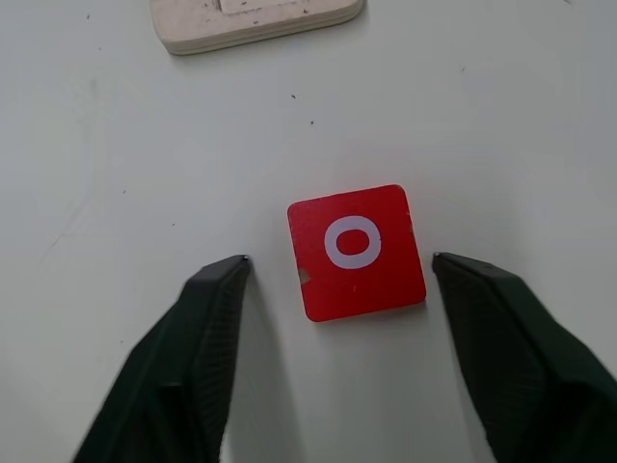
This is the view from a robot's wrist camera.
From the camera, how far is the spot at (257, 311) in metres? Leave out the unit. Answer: 0.119
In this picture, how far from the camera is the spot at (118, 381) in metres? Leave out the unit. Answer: 0.064
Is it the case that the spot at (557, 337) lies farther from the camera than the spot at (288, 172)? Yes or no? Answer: No
